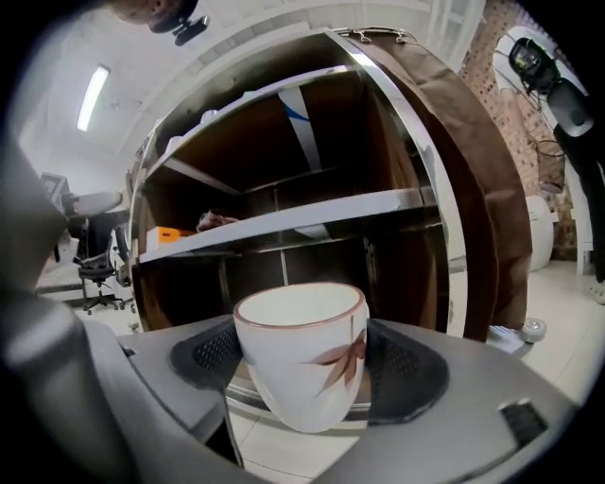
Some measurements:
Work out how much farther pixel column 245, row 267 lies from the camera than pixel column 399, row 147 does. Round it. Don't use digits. Fifty-two centimetres
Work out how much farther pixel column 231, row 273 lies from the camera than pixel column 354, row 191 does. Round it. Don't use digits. Fourteen centimetres
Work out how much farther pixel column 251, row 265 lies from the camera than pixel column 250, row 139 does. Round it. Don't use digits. Thirty-three centimetres
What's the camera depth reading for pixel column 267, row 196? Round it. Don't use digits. Sixty-six centimetres
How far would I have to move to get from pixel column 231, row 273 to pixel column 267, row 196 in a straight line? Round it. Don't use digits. Forty-five centimetres
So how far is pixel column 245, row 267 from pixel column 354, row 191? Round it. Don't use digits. Sixty-three centimetres
